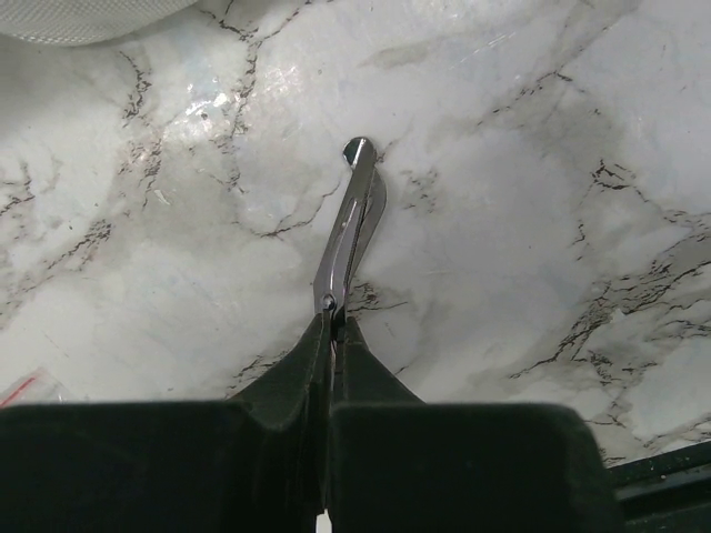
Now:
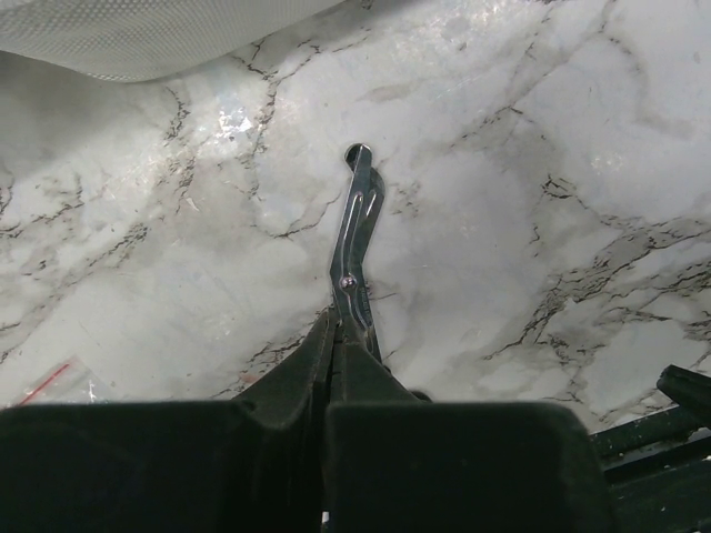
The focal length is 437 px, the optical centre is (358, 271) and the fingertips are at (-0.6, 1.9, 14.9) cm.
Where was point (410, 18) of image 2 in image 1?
out of view
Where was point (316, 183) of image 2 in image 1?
[309, 171]
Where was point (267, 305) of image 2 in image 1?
[255, 315]
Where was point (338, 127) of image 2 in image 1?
[335, 100]
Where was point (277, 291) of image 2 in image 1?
[266, 298]
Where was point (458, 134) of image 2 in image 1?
[487, 109]
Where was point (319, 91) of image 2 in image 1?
[311, 54]
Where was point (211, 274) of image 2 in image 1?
[189, 279]
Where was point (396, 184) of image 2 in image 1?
[408, 172]
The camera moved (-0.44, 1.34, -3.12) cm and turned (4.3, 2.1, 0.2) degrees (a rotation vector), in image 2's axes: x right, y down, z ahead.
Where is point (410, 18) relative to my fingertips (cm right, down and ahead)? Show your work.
Same point in image 1: out of view, so can't triangulate
Depth ≈ 15.7 cm
Right of the camera = (x - centre x) · depth / focal length = (410 - 358) · 15.7 / 437 = 1.9 cm
Down from the camera = (y - centre y) · depth / focal length = (18 - 271) · 15.7 / 437 = -9.1 cm
Offset = (right, down, depth) - fingertips = (1.9, -9.1, 15.7) - (-0.6, 1.9, 14.9) = (2.5, -11.0, 0.8) cm
Would closing now pinch that exact spot? no
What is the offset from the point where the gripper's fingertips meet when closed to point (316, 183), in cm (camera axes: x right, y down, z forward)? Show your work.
Same point in image 1: (309, 171)
Lens distortion: small
Without the rotation = (309, 171) rotated by (-4.3, -2.1, -0.2) degrees = (293, 205)
Parallax in x = 293 - 316 = -23 px
Pixels from centre = 293 - 358 = -65 px
Depth = (focal length · move right - pixels from centre · move ahead) / parallax = (437 · (-0.44) - (-65) · (-3.12)) / (-23) = (-192.28 - 202.8) / (-23) = -395.08 / (-23) = 17.2 cm
Right of the camera = (x - centre x) · depth / focal length = (316 - 358) · 17.2 / 437 = -1.7 cm
Down from the camera = (y - centre y) · depth / focal length = (183 - 271) · 17.2 / 437 = -3.5 cm
Offset = (right, down, depth) - fingertips = (-1.7, -3.5, 17.2) - (-0.6, 1.9, 14.9) = (-1.1, -5.4, 2.3) cm
Would closing now pinch that exact spot? no
